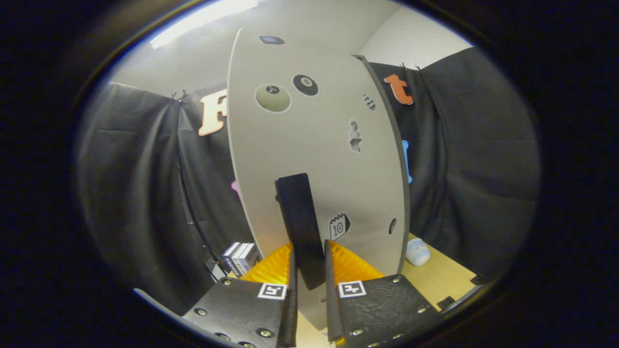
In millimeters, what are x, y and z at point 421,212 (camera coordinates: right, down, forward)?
(724, 251, 869)

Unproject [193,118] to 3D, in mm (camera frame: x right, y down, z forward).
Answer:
(-664, -395, 624)

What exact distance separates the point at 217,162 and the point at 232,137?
68.0cm

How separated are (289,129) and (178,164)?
2.791 ft

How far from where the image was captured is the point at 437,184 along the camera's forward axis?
0.830m

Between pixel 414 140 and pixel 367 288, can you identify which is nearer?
pixel 367 288

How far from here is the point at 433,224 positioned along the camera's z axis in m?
0.888

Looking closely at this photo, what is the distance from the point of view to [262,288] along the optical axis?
6.7 cm

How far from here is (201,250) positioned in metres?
0.673

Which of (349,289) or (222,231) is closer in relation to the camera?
(349,289)

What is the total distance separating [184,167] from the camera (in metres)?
0.640

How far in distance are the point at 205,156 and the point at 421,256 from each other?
3.548 feet

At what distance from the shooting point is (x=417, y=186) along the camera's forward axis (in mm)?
837

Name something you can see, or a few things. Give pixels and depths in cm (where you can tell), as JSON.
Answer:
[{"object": "small figure sticker", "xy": [355, 136]}, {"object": "dark handle", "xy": [301, 227], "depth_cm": 14.7}, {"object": "cabinet door", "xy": [314, 159]}, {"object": "worktop", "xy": [445, 275]}, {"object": "calendar sticker", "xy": [339, 226]}]

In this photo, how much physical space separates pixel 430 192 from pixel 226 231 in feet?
4.114

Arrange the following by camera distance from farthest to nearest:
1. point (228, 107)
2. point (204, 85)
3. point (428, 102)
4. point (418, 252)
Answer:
point (428, 102)
point (204, 85)
point (418, 252)
point (228, 107)

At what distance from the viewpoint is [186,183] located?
648mm

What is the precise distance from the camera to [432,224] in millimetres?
887
